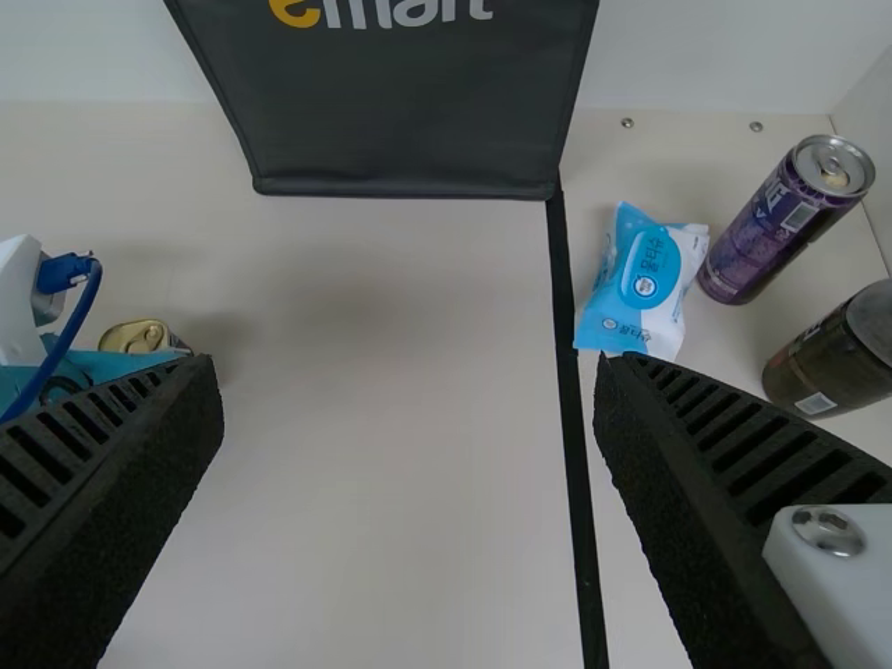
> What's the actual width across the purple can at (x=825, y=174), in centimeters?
That'd be about 5.4cm.
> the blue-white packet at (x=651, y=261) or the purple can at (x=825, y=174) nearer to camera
The purple can is closest.
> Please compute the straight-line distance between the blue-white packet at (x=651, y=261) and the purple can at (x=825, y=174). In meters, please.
About 0.130m, straight-line.
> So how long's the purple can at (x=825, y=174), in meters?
About 0.157m.
